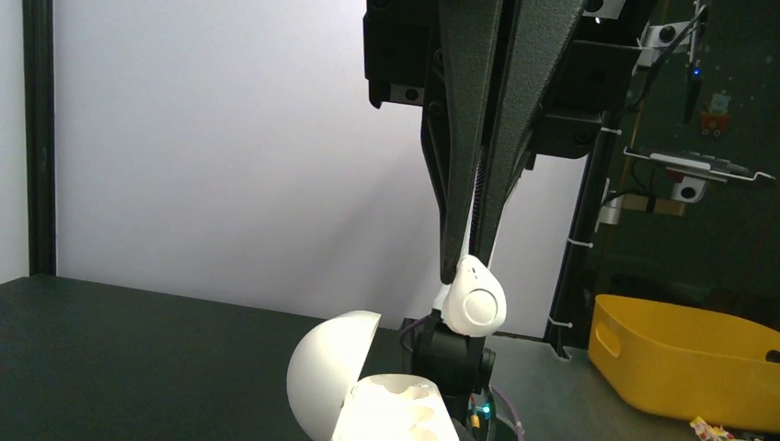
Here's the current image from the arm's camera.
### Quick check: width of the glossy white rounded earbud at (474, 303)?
roughly 1.6 cm

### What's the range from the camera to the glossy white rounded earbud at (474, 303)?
Looks like 10.6 cm.

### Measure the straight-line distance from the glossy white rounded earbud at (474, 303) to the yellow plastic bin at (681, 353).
Straight line: 58.6 cm.

